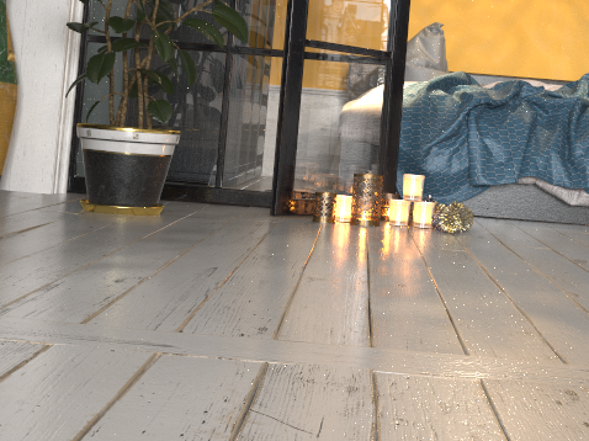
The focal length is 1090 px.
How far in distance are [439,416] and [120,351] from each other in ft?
1.63

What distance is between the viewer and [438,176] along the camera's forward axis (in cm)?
481

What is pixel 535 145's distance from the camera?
4.82 m

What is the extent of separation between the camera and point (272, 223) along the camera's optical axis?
3.85 meters

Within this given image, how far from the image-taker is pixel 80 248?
9.16ft

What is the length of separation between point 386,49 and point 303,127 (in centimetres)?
54

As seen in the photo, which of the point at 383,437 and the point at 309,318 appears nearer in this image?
the point at 383,437

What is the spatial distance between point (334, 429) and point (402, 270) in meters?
1.53

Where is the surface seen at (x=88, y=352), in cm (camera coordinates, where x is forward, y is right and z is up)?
(162, -29, -19)

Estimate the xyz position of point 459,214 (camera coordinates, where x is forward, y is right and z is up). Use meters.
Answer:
(3.98, 0.60, 0.02)

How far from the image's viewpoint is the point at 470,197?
4838mm

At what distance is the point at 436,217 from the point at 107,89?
1470 millimetres

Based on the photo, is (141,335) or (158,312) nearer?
(141,335)

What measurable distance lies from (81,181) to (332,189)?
1.06 metres

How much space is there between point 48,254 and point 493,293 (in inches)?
41.0

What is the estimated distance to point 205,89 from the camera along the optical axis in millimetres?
4465

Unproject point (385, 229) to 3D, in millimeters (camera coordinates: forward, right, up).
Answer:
(3945, 326, -32)

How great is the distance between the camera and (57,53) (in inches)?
171

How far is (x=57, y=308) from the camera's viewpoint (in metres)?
1.94

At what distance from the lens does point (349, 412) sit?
1.40 metres

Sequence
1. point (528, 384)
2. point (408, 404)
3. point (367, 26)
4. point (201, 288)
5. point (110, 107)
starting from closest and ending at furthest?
point (408, 404) < point (528, 384) < point (201, 288) < point (110, 107) < point (367, 26)

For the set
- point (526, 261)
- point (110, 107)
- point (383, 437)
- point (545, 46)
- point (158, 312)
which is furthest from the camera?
point (545, 46)

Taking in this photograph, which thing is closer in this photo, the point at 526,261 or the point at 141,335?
the point at 141,335
